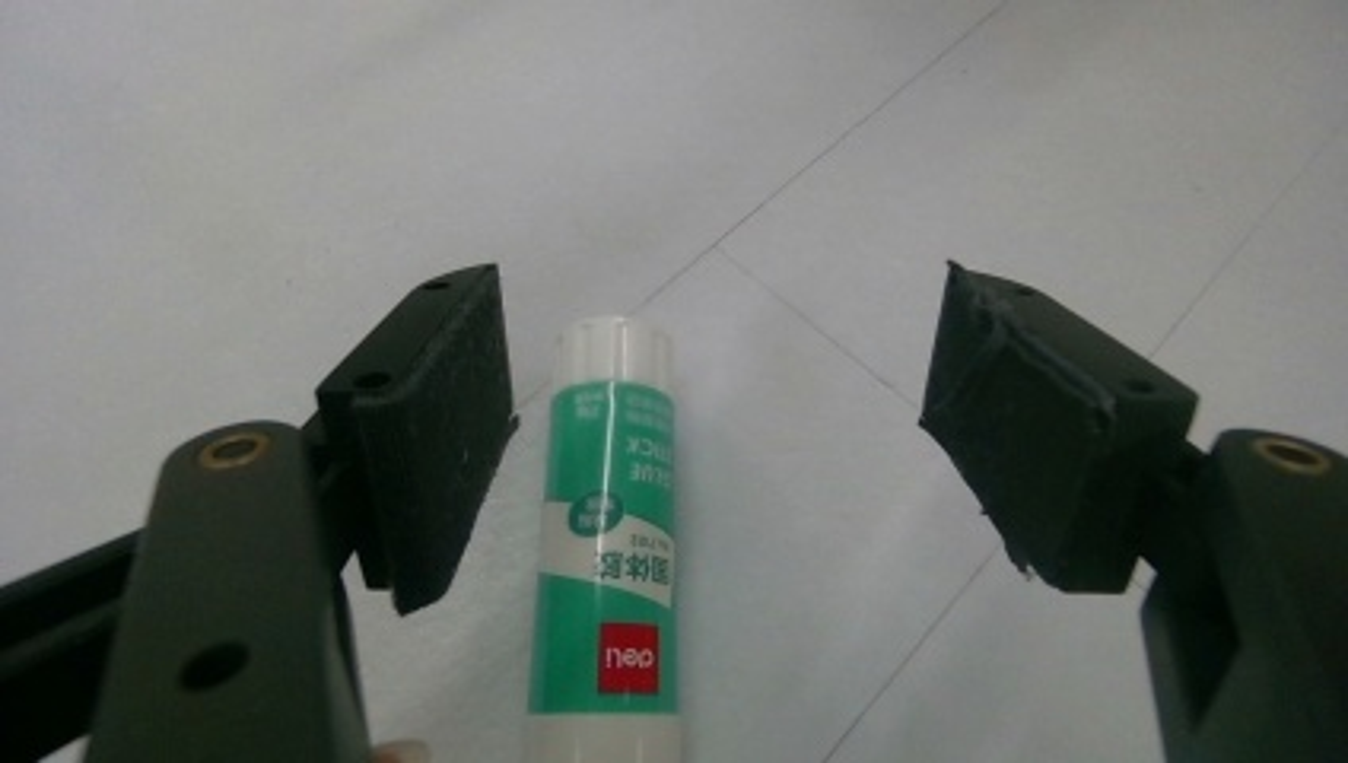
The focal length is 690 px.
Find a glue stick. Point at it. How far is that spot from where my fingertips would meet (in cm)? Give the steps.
Where the fingertips would meet: pixel (704, 351), depth ~ 10.8 cm
Glue stick: pixel (605, 650), depth ~ 10.8 cm
Forward = object depth - fingertip depth = 10.8 - 10.8 = 0.0 cm
Right of the fingertips ~ -1.6 cm
Down from the fingertips ~ 4.7 cm
Distance = sqrt(forward**2 + right**2 + down**2) = sqrt(0.0**2 + (-1.6)**2 + 4.7**2) = 5.0 cm
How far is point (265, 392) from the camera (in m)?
0.158
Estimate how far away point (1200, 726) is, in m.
0.063
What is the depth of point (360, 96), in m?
0.199
